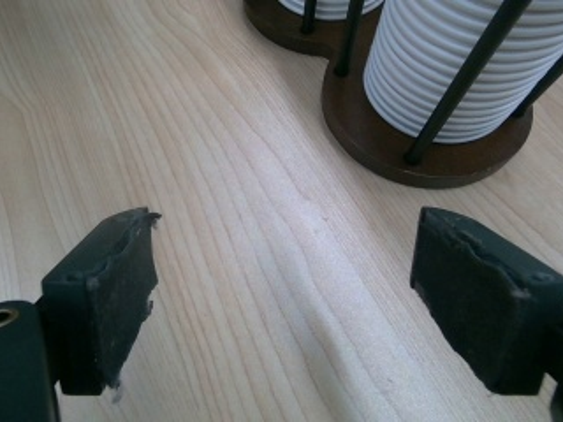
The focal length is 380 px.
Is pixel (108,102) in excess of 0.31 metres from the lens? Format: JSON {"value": false}
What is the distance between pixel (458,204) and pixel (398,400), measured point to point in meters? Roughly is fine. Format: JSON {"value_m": 0.09}
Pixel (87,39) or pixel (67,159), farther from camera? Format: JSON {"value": "pixel (87,39)"}
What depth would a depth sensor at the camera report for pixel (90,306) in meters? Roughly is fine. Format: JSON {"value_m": 0.06}
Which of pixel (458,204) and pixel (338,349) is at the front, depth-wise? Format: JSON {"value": "pixel (338,349)"}
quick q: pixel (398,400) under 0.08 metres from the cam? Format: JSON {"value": false}
